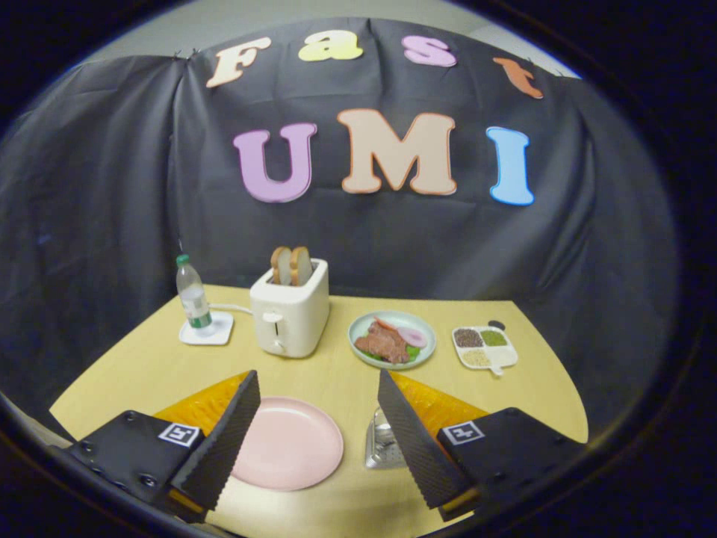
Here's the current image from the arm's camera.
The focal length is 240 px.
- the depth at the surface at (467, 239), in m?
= 0.759
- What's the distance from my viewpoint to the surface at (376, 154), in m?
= 0.681
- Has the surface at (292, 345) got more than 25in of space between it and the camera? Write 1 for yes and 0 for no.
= 0
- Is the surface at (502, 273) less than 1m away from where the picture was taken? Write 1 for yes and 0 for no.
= 1
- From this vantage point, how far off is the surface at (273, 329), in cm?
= 44.2
